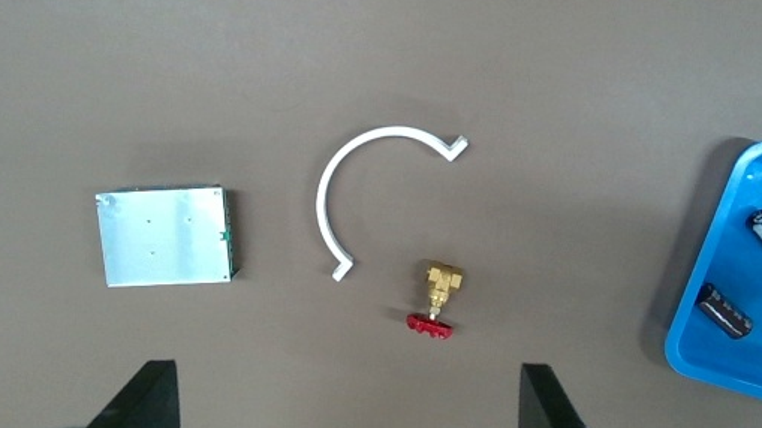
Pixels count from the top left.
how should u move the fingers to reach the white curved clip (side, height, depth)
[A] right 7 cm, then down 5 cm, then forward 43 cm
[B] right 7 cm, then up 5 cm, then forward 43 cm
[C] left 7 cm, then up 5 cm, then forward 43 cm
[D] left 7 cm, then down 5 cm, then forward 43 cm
[B]
